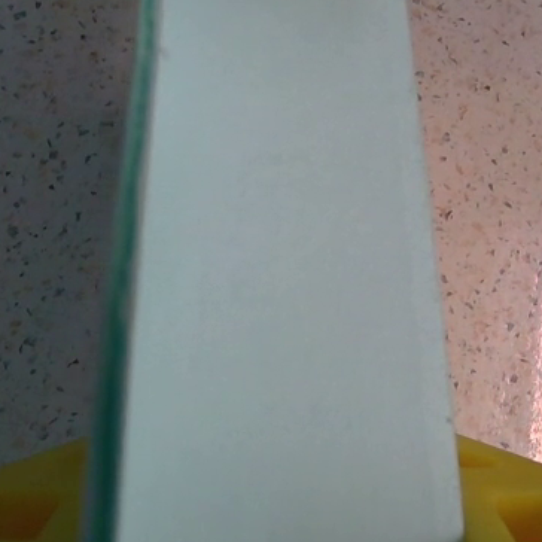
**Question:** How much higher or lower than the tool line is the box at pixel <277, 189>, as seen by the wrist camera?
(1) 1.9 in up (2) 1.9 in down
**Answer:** (1)

